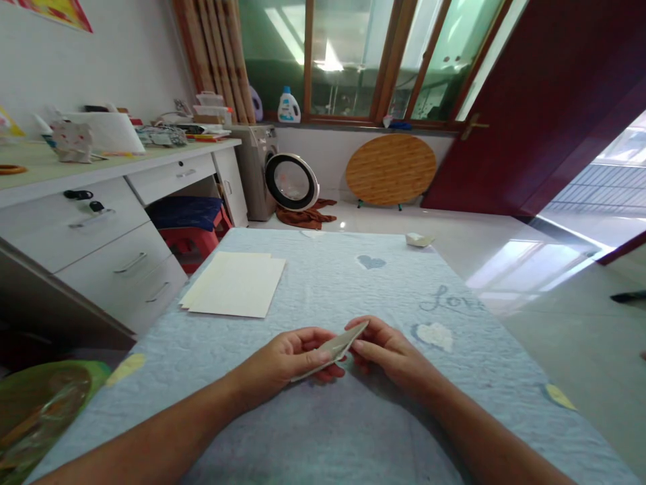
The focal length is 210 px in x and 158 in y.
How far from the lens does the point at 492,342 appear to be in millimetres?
360

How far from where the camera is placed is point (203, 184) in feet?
3.564

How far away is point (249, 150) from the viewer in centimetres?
128.1

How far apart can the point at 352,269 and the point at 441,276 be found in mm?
210

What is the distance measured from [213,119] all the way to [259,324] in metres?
1.476

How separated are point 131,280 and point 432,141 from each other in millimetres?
2358

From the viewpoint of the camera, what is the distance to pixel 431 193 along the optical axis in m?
2.353

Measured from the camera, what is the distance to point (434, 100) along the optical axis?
1798 millimetres

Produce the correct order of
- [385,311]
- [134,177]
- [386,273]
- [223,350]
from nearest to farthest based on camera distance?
1. [223,350]
2. [385,311]
3. [386,273]
4. [134,177]

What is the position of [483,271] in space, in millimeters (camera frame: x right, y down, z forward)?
(3123, 744, 4154)

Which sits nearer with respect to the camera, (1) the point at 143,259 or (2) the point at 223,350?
(2) the point at 223,350

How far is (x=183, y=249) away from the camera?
135.9cm

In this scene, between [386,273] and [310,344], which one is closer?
[310,344]

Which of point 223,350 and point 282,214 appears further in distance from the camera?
point 282,214

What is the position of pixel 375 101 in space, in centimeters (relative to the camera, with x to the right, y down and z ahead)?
(43.6, -155.0, 170.3)

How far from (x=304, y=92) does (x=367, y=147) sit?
2.494ft

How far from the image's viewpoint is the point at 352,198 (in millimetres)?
2265

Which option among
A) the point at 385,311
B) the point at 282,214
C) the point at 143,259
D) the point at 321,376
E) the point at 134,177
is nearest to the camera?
the point at 321,376

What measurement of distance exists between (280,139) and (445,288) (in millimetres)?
1994

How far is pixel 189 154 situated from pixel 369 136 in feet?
5.411

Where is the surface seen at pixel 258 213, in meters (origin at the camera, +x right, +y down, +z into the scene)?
(-0.521, -0.311, 1.677)

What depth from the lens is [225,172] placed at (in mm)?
1075

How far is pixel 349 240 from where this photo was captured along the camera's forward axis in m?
0.619
